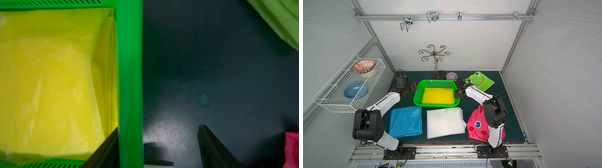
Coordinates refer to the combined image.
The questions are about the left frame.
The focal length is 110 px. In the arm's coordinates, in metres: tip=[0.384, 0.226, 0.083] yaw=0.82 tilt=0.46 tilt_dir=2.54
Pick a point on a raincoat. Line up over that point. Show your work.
Raincoat: at (47, 76)
Going straight down, the gripper lands at: (161, 106)
Offset right in the picture ≈ -0.134 m
Offset up in the picture ≈ 0.043 m
Picture right, in the arm's axes = (cos(yaw), sin(yaw)) = (cos(0.82), sin(0.82)) = (0.682, 0.731)
Picture up, in the arm's axes = (-sin(yaw), cos(yaw)) = (-0.731, 0.682)
Move = offset right · picture right + offset up · picture up = -0.134 · (0.682, 0.731) + 0.043 · (-0.731, 0.682) = (-0.123, -0.069) m
Target = tip + move = (0.384, 0.226) + (-0.123, -0.069) = (0.261, 0.157) m
Distance to move = √((-0.123)² + (-0.069)²) = 0.141 m
Lined up to begin with (within 0.02 m)? 0.141 ≥ 0.02, so no
